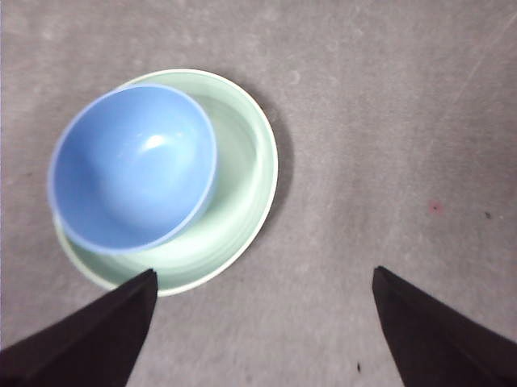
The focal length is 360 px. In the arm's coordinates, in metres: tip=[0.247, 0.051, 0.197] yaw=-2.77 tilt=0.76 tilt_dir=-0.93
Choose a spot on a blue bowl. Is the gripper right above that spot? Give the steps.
Blue bowl: at (132, 171)
Where the gripper would land: (318, 307)
Offset right in the image ~ -0.166 m
Offset up in the image ~ 0.120 m
Image right, in the arm's axes = (cos(yaw), sin(yaw)) = (cos(-2.77), sin(-2.77)) = (-0.932, -0.363)
Image up, in the arm's axes = (-sin(yaw), cos(yaw)) = (0.363, -0.932)
Move = offset right * image right + offset up * image up = -0.166 * (-0.932, -0.363) + 0.120 * (0.363, -0.932) = (0.198, -0.052) m
Goal = tip + move = (0.247, 0.051) + (0.198, -0.052) = (0.445, -0.001) m
Distance to move = sqrt(0.198**2 + (-0.052)**2) = 0.205 m
Lined up (within 0.02 m)? 0.205 >= 0.02, so no
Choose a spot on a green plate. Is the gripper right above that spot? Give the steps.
Green plate: at (198, 254)
Where the gripper would land: (318, 307)
Offset right in the image ~ -0.097 m
Offset up in the image ~ 0.042 m
Image right, in the arm's axes = (cos(yaw), sin(yaw)) = (cos(-2.77), sin(-2.77)) = (-0.932, -0.363)
Image up, in the arm's axes = (-sin(yaw), cos(yaw)) = (0.363, -0.932)
Move = offset right * image right + offset up * image up = -0.097 * (-0.932, -0.363) + 0.042 * (0.363, -0.932) = (0.106, -0.004) m
Goal = tip + move = (0.247, 0.051) + (0.106, -0.004) = (0.353, 0.047) m
Distance to move = sqrt(0.106**2 + (-0.004)**2) = 0.106 m
Lined up (within 0.02 m)? 0.106 >= 0.02, so no
